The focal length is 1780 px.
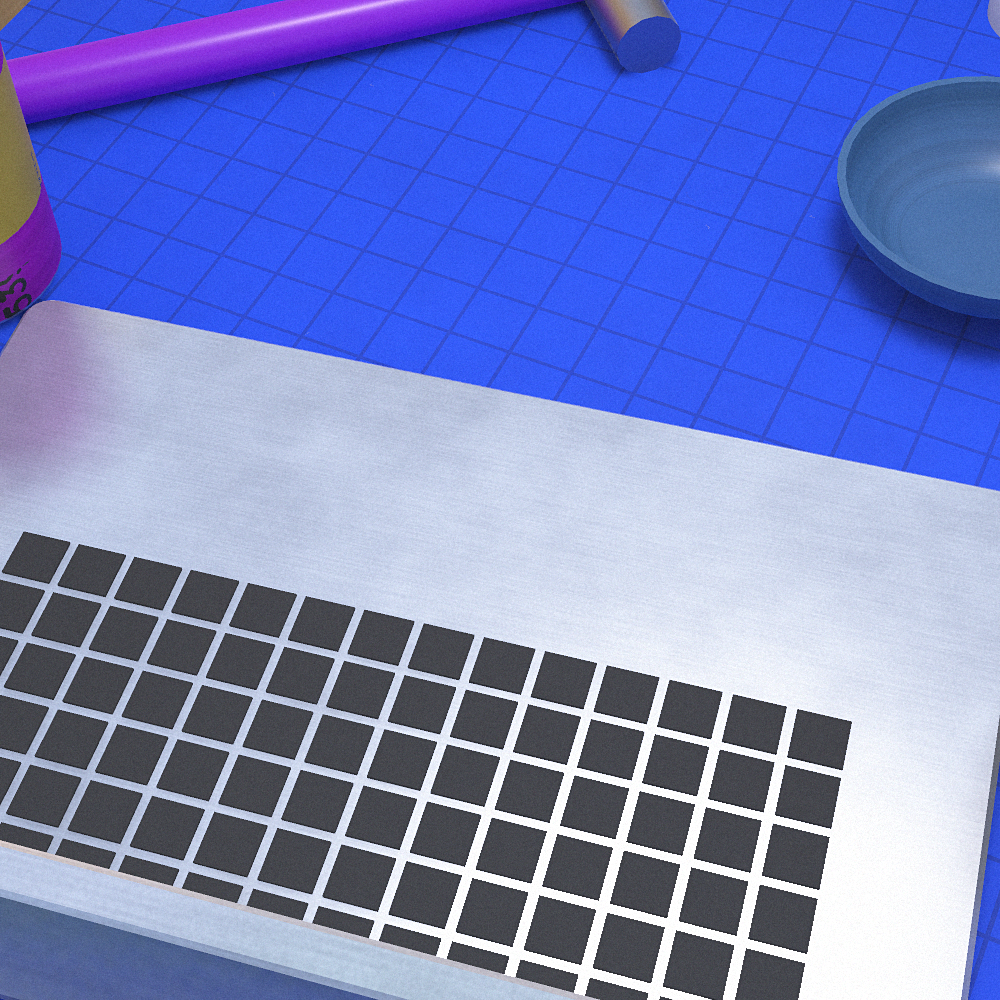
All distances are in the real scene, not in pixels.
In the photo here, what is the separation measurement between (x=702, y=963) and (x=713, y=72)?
379 millimetres

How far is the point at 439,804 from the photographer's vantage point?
50.0 centimetres

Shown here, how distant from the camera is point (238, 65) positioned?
0.70 m

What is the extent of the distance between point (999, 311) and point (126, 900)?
416mm

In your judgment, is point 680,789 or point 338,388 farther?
point 338,388

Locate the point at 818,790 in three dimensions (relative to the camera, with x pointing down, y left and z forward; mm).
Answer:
(82, -90, 500)

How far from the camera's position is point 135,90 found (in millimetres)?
693

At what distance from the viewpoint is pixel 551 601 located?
542 mm

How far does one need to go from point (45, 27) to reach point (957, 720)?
46.9 centimetres

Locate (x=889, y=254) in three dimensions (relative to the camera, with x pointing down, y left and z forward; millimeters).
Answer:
(-83, -132, 600)

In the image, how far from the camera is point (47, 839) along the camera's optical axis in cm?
49.7

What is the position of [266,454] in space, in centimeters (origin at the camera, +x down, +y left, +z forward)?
(-1.5, 7.6, 58.0)

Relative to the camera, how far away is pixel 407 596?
1.787 ft

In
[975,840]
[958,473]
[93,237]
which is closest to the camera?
[975,840]

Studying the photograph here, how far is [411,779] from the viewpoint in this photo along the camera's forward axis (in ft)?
1.66

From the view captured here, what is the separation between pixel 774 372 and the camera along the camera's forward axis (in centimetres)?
61.2

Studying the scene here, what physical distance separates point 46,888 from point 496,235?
426 mm

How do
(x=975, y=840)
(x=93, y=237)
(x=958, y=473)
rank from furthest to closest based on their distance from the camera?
(x=93, y=237), (x=958, y=473), (x=975, y=840)

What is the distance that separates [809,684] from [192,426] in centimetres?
21.8

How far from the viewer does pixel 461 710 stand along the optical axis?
51.9 centimetres

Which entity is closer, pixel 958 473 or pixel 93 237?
pixel 958 473

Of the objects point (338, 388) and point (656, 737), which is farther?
point (338, 388)

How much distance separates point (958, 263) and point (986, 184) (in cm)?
4.4
